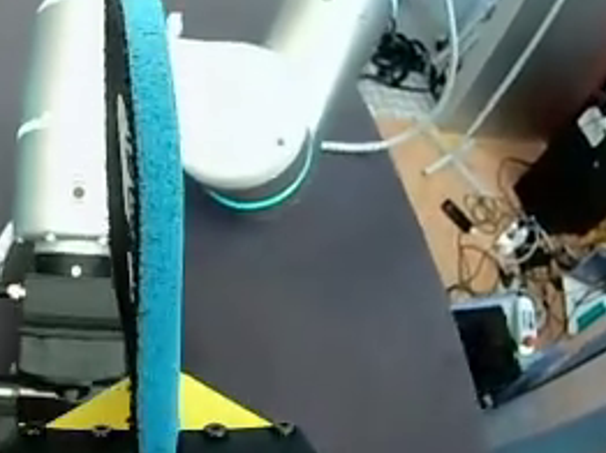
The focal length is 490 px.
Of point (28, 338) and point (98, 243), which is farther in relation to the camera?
point (98, 243)

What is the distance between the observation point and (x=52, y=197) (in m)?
0.27

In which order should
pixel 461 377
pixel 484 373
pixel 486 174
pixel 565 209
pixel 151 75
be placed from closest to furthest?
pixel 151 75 < pixel 461 377 < pixel 484 373 < pixel 565 209 < pixel 486 174

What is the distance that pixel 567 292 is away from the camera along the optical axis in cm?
185.1

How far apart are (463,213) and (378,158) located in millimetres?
1322

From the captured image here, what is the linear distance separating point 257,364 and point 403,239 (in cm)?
24.2

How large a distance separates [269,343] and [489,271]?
1.49 meters

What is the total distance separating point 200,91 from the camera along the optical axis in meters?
0.30

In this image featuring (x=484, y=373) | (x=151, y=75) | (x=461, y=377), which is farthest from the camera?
(x=484, y=373)

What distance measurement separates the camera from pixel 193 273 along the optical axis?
45.2 cm

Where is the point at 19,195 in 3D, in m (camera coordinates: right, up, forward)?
(-0.183, 0.019, 0.279)

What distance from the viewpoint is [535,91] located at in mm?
1851

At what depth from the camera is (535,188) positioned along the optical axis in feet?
6.49

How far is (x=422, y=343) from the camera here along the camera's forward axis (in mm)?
511

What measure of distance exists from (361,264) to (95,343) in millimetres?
341

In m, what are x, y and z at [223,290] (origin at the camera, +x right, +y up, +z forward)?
(-0.074, -0.060, 0.457)

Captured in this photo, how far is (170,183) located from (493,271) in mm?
1855

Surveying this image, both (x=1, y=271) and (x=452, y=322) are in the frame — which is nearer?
(x=1, y=271)

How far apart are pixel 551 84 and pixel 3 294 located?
2.09 m

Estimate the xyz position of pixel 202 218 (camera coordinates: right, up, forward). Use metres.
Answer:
(-0.102, 0.008, 0.492)

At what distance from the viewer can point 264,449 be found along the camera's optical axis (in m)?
0.09

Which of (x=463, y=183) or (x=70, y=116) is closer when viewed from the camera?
(x=70, y=116)

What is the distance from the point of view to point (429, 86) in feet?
7.53
